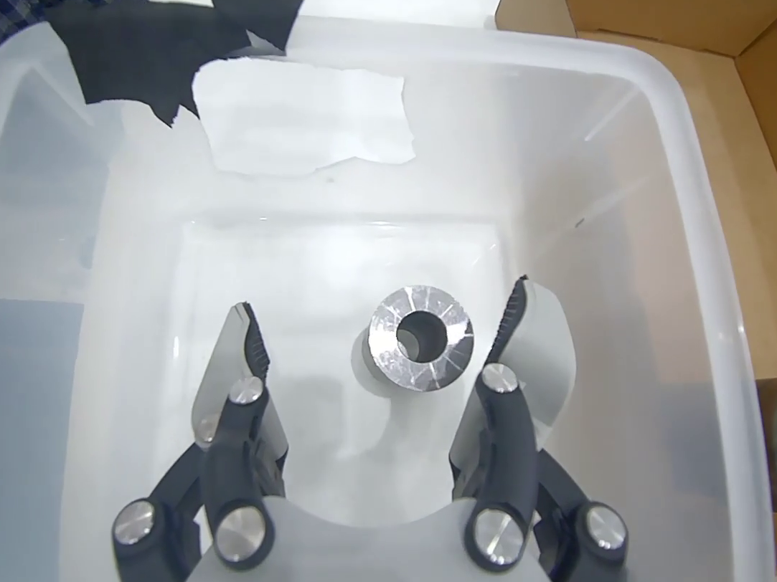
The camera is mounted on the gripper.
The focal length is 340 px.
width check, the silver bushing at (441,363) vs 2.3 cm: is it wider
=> yep
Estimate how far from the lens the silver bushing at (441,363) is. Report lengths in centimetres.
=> Depth: 11.9 cm.
